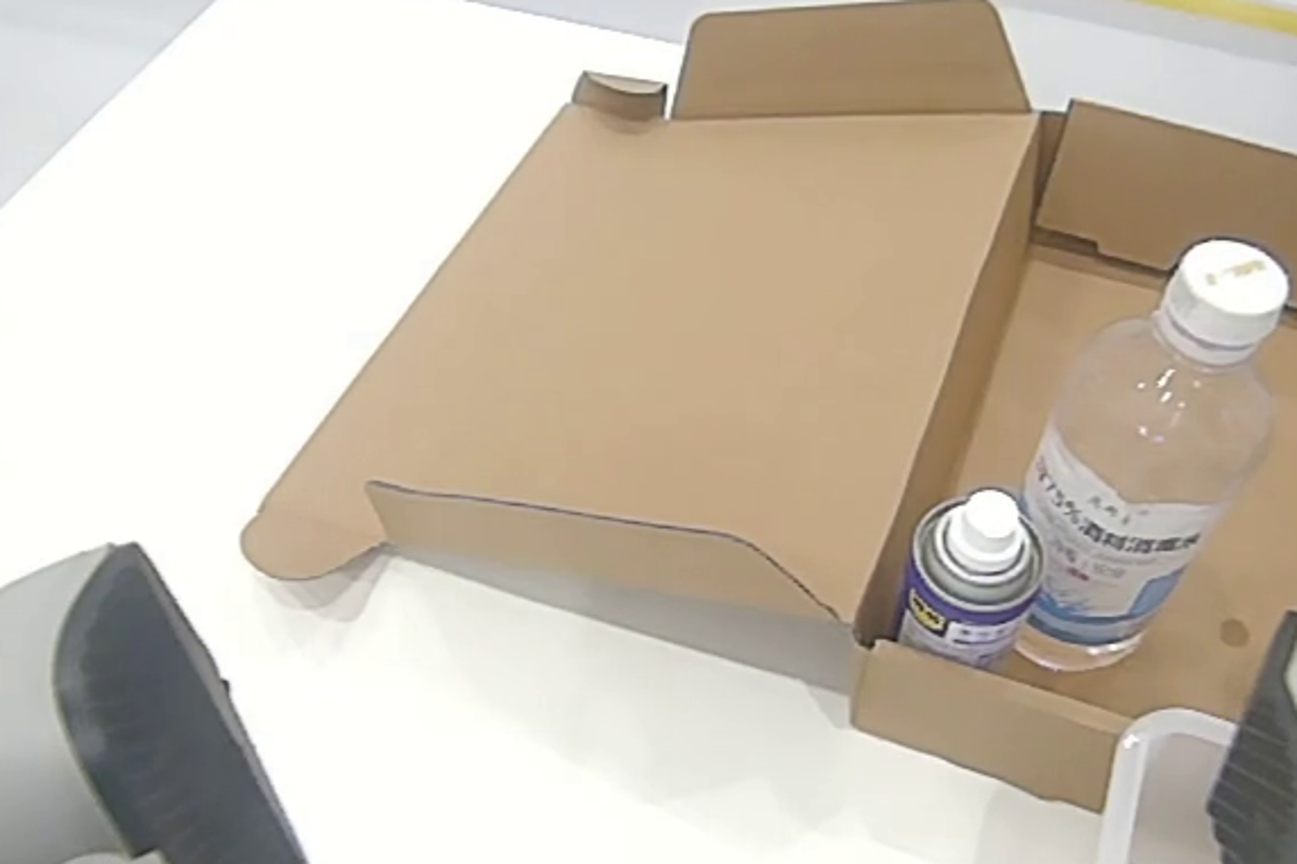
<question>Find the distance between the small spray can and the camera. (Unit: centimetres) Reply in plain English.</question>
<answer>The distance between the lens and the small spray can is 33.9 cm.</answer>
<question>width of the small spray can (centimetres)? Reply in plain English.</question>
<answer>The estimated width of the small spray can is 4.1 cm.</answer>
